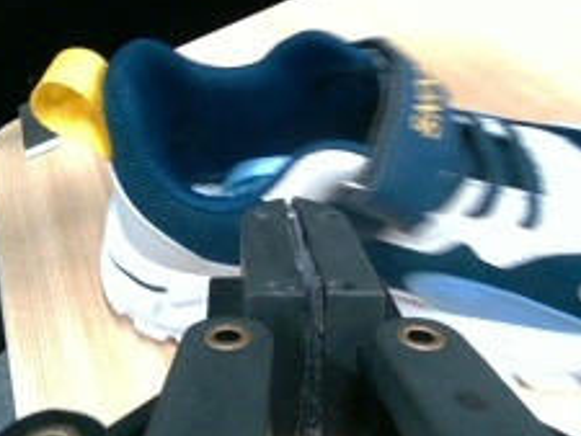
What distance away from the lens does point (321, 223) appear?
0.095 metres

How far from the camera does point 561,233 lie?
6.58 inches

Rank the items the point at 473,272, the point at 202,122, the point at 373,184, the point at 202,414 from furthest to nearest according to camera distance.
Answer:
the point at 202,122 → the point at 473,272 → the point at 373,184 → the point at 202,414

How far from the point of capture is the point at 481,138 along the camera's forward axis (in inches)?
7.01

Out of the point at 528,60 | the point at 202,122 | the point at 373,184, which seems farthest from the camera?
the point at 528,60

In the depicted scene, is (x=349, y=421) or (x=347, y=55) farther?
(x=347, y=55)

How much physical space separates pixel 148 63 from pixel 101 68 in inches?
0.60

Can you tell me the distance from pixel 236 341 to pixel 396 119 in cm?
9.3

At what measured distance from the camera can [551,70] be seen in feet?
0.939

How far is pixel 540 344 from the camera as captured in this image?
0.180m

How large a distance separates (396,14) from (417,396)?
12.42 inches

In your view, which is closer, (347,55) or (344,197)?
(344,197)

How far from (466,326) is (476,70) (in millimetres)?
161

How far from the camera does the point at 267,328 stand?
0.234 feet

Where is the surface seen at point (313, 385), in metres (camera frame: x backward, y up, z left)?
(-0.078, -0.023, -0.003)

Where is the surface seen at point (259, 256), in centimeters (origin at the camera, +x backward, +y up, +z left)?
(-8.5, -0.6, 0.5)

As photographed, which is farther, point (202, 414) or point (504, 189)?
point (504, 189)

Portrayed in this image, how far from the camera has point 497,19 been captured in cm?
32.0

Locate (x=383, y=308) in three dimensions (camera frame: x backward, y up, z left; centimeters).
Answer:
(-7.7, -1.2, -1.2)

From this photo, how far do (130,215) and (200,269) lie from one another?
3.0cm

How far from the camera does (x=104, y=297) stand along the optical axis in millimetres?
241

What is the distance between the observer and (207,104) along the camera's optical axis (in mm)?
192

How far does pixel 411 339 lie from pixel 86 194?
0.246m
